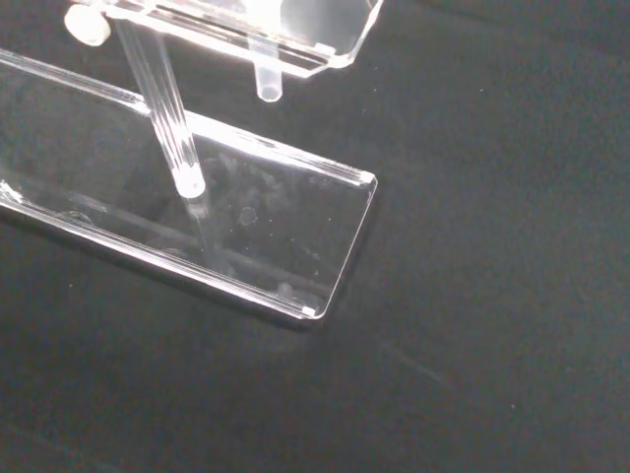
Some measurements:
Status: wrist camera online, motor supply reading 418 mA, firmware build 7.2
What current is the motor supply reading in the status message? The motor supply is reading 418 mA.
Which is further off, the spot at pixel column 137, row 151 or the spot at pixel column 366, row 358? the spot at pixel column 137, row 151
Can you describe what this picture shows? A clear plastic stand with a flat base, an upright rod and a raised upper piece sits on a dark surface.
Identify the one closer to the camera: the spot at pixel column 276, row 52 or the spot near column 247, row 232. the spot at pixel column 276, row 52
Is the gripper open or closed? Can't tell; no gripper is visible
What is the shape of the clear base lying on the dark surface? Rectangular with rounded corners
